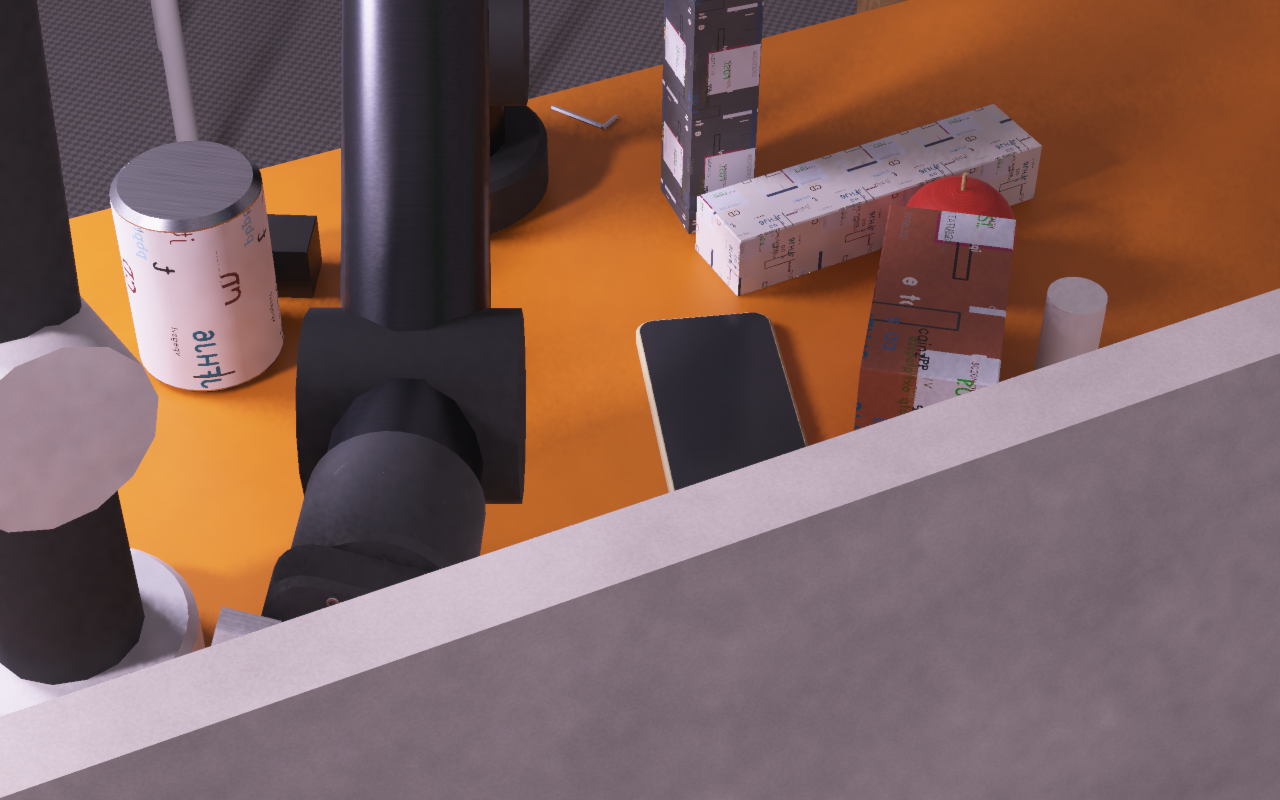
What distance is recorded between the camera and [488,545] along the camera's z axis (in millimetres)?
1016

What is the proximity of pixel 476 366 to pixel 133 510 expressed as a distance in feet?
0.756

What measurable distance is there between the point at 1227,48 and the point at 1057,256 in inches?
10.04

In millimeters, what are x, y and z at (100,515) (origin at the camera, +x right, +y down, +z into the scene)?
(-218, 47, 865)

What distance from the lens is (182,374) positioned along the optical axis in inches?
42.68

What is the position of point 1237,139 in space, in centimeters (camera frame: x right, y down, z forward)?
(35.5, -15.5, 127.3)

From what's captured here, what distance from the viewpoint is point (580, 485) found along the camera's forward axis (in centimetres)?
104.7

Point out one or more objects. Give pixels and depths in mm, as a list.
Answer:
- box (934, 311): 1025 mm
- can (198, 265): 1038 mm

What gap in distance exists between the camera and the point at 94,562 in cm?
87.1

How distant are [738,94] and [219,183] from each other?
0.284m

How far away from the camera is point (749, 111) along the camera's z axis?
1157 millimetres

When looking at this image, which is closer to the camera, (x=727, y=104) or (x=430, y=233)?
(x=430, y=233)

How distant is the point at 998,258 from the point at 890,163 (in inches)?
5.85

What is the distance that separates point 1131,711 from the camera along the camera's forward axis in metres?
0.588

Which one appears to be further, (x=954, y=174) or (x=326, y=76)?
(x=326, y=76)

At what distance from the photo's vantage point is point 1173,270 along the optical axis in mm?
1178

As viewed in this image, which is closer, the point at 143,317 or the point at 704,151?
the point at 143,317

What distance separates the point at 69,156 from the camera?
112.13 inches
